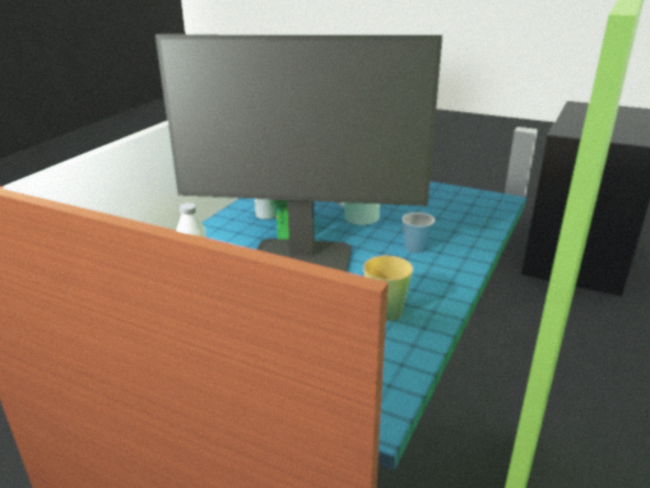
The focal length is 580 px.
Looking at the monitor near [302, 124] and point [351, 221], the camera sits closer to the monitor near [302, 124].
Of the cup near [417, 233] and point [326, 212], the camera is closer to the cup near [417, 233].
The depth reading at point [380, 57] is 1.10 meters.
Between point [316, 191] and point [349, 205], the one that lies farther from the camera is point [349, 205].
